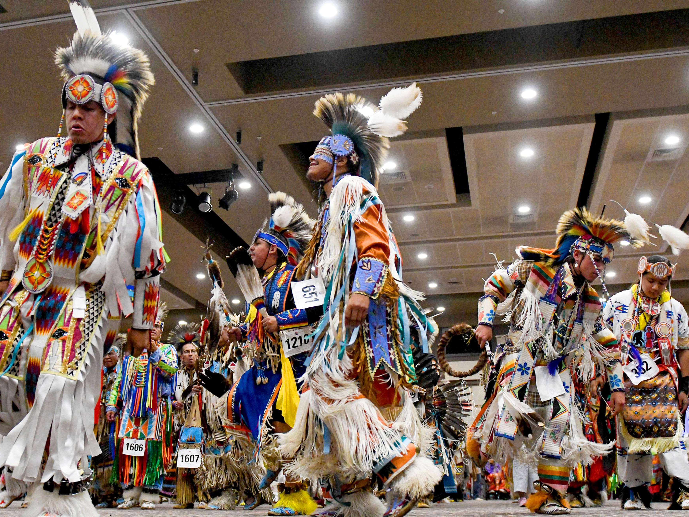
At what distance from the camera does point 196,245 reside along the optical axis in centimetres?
1228

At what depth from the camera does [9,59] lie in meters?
6.77

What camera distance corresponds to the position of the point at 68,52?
2.52 m

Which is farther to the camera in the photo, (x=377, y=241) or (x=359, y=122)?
(x=359, y=122)

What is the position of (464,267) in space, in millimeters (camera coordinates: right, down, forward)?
(2593, 204, 14178)

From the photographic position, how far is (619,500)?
23.6 feet

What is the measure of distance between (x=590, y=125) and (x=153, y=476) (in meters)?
6.44

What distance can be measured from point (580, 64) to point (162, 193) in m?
6.76

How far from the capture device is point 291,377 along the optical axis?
134 inches

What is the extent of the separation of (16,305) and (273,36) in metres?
5.11

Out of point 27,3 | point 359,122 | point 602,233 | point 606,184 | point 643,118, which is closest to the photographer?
point 359,122

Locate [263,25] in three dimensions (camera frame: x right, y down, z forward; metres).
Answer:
(-0.79, -2.28, 6.40)

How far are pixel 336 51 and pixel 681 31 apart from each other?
356cm

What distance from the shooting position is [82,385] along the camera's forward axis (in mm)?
2057

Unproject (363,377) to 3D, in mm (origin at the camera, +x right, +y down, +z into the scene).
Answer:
(72, 449, 2467)

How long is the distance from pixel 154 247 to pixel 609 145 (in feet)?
25.1

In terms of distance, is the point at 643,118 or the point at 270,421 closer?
the point at 270,421

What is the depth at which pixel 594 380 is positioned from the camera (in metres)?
4.29

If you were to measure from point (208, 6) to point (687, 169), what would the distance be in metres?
7.06

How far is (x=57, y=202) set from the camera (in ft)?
7.41

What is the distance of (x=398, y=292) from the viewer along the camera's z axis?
2.58m

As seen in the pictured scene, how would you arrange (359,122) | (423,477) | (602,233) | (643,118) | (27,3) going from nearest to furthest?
(423,477) < (359,122) < (602,233) < (27,3) < (643,118)

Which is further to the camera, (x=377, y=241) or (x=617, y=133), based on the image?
(x=617, y=133)
